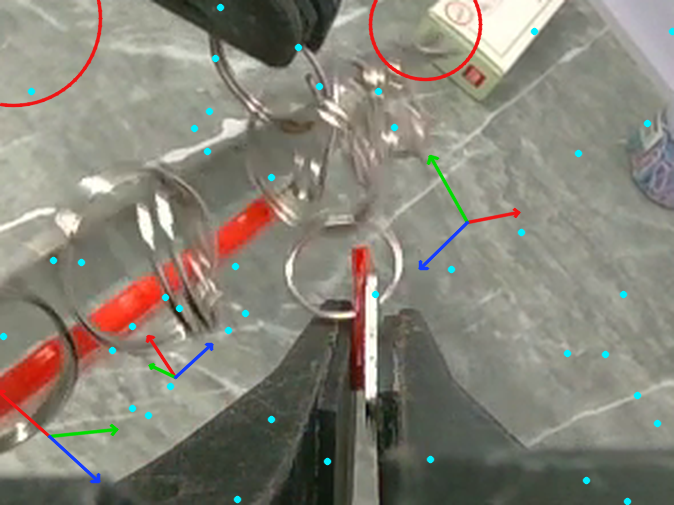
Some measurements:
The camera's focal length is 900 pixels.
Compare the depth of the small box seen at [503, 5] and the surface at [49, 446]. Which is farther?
small box seen at [503, 5]

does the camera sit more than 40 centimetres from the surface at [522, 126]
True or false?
True.

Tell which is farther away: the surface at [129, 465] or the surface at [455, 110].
surface at [455, 110]

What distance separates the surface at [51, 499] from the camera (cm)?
3.5

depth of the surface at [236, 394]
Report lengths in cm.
40.0

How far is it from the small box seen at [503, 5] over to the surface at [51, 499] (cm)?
51.3

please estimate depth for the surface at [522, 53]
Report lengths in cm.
55.5

